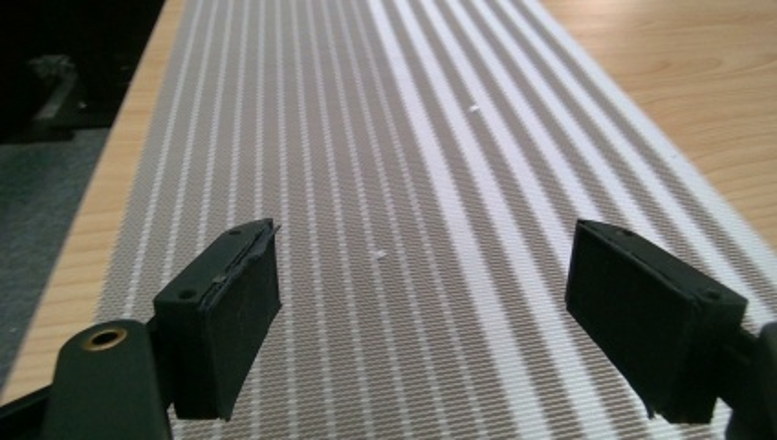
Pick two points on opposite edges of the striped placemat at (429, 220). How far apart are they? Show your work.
Actual size: about 30.3 cm
Opposite edges: (125, 220), (743, 220)
Size in the image = 743 - 125 = 618 px
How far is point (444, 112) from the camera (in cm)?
24.4
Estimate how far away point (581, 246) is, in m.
0.092
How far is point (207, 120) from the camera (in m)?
0.233
